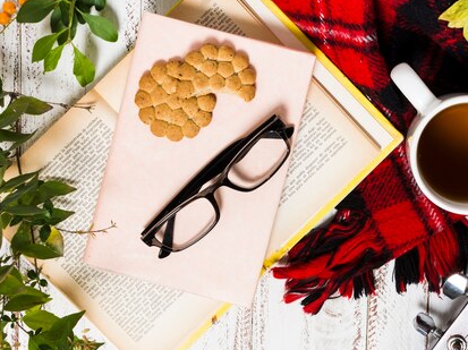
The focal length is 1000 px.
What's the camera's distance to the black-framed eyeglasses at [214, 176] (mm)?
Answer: 731 mm
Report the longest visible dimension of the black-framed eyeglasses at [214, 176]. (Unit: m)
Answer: 0.135 m
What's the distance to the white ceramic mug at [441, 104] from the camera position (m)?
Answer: 0.685 m
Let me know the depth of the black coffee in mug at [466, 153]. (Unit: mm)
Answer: 733 mm
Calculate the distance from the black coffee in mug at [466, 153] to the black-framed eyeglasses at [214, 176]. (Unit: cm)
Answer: 18.6 cm
